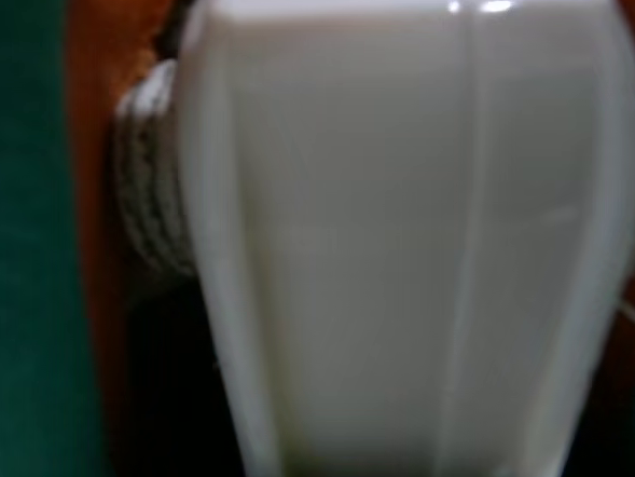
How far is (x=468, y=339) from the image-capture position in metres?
0.06

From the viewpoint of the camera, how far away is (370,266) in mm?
57

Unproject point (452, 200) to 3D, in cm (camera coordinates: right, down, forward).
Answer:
(1.7, -0.5, 5.4)

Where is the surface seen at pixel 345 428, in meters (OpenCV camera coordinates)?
(0.004, 0.030, 0.066)

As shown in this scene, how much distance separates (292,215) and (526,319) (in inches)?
1.44

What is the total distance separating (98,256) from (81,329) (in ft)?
0.04

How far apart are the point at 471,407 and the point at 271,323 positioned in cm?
3.3

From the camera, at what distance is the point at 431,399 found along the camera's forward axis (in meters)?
0.06

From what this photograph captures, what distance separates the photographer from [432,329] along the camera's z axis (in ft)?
0.19

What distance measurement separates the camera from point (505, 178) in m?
0.05

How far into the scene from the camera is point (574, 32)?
5.3 centimetres

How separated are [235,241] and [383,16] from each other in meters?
0.03

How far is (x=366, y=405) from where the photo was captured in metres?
0.06

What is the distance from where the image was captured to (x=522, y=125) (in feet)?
0.17

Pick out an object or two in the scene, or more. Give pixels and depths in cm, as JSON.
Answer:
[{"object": "white box", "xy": [402, 242], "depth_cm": 5.5}]
